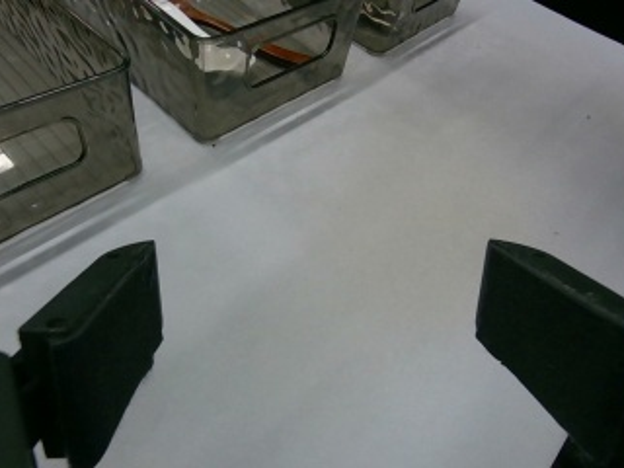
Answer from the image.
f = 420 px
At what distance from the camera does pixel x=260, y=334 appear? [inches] roughly 8.4 inches
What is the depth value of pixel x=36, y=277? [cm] roughly 20.6 centimeters
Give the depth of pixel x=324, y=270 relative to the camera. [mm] roughly 243 millimeters
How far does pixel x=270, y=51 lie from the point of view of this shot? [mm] roughly 341 millimeters
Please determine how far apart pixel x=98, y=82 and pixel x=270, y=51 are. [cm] roughly 18.0 centimeters
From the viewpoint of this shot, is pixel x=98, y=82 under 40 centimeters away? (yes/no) yes
